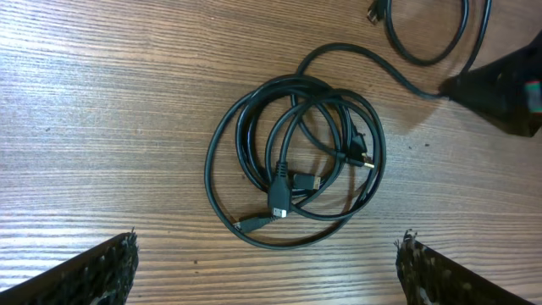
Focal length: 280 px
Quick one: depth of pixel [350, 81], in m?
0.268 m

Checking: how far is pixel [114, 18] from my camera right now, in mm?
209 mm

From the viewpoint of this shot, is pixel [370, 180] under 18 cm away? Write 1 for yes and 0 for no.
0

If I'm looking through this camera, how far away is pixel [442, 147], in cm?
31.0 cm

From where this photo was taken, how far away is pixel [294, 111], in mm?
252 mm

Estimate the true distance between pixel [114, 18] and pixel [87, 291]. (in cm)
21.0 cm

